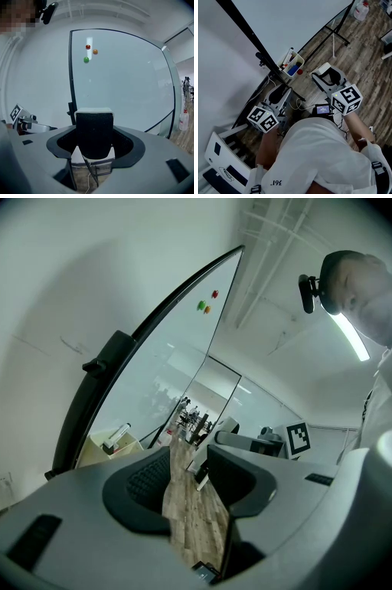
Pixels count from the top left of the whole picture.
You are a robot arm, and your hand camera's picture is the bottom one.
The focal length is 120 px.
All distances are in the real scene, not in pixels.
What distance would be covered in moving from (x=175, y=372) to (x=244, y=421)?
84.53 inches

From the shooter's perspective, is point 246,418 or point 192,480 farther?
point 246,418

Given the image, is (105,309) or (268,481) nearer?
(268,481)

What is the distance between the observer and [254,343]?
2365mm

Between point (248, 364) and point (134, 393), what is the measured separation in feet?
8.634

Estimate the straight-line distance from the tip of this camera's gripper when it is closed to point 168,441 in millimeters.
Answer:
2208

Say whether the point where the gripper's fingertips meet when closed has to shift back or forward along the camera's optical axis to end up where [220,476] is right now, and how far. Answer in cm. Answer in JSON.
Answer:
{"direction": "back", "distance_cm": 3.3}

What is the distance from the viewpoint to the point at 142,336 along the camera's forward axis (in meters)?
0.150

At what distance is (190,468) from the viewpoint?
2081mm

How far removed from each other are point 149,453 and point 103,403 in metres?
0.136

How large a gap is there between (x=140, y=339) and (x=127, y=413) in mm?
182

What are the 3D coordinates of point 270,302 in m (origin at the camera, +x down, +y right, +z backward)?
(-1.654, 1.412, -1.599)

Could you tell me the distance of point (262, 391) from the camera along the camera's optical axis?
2263 millimetres

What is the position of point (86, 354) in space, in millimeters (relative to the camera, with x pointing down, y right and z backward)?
(-42, -117, -89)

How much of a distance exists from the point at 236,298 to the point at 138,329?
8.148ft

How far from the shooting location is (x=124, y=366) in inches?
5.85

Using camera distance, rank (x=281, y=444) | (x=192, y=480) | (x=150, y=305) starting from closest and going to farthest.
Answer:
(x=150, y=305) < (x=281, y=444) < (x=192, y=480)

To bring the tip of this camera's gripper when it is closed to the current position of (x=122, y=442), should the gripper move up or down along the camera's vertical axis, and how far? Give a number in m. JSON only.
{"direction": "down", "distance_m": 0.069}

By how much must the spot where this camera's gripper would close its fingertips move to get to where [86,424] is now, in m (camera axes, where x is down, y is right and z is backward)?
(-0.008, -0.141, -0.001)

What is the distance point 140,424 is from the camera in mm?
388

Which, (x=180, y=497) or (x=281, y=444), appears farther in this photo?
(x=180, y=497)

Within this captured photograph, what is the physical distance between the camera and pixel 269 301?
158.8 cm

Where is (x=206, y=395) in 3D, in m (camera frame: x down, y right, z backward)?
(0.052, 0.307, -3.184)

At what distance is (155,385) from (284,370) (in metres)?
3.001

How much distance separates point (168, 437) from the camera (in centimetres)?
208.4

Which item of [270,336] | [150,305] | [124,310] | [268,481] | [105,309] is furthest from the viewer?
[270,336]

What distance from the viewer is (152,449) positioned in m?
0.084
